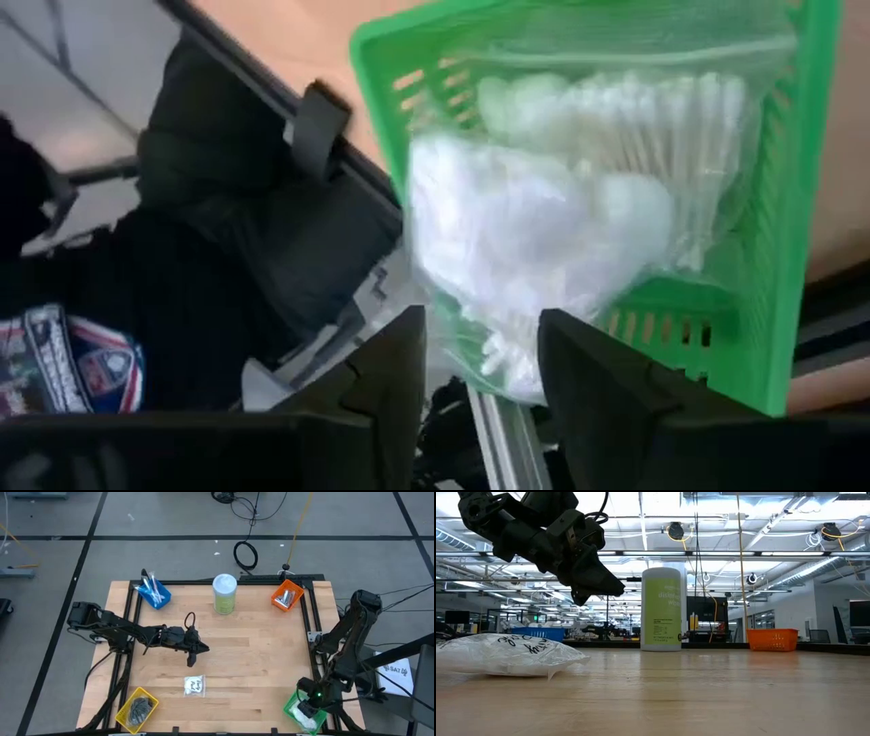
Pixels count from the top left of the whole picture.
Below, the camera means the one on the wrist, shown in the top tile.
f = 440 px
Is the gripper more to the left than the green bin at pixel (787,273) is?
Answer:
yes
